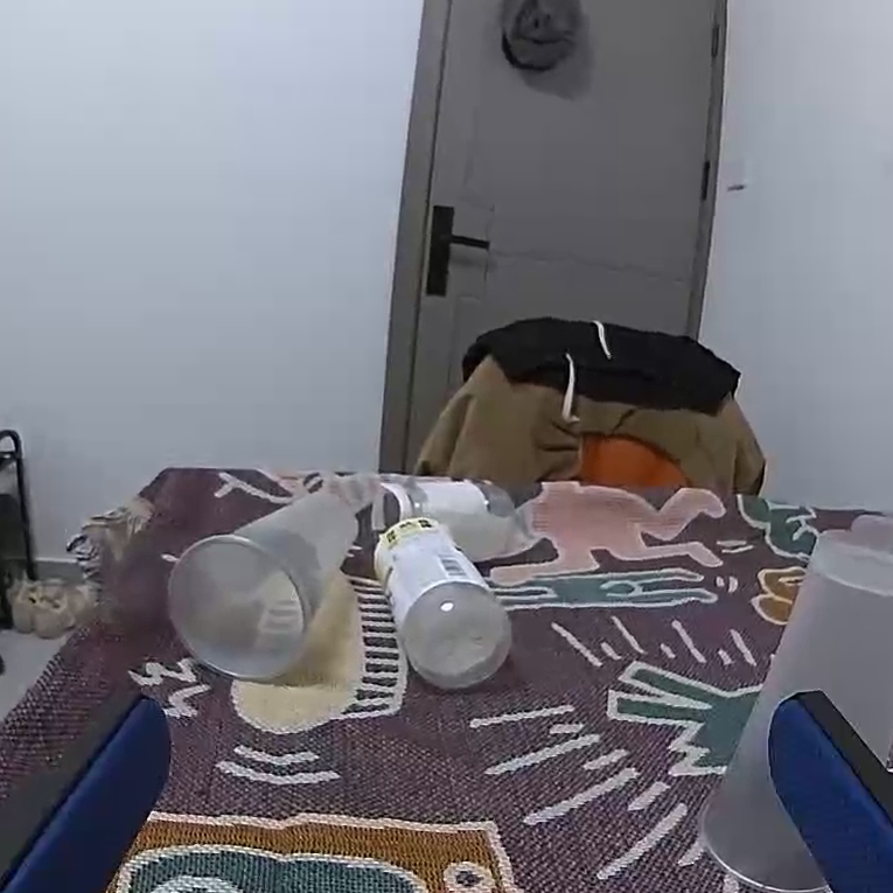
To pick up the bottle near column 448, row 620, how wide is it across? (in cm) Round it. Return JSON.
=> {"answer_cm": 6}
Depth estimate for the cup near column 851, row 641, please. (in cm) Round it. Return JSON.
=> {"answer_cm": 24}
